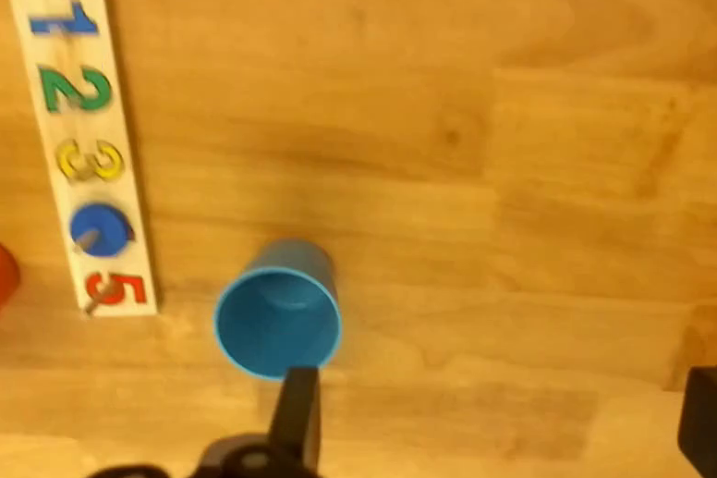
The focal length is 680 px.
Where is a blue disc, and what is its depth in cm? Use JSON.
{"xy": [100, 228], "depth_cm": 44.4}
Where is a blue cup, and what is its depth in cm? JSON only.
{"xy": [276, 322], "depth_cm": 46.1}
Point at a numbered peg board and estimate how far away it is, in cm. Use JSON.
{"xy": [82, 128], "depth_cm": 42.5}
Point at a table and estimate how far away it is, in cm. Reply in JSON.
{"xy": [530, 275], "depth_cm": 48.0}
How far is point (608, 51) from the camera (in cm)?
41.3
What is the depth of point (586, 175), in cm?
44.7
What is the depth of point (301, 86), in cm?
42.2
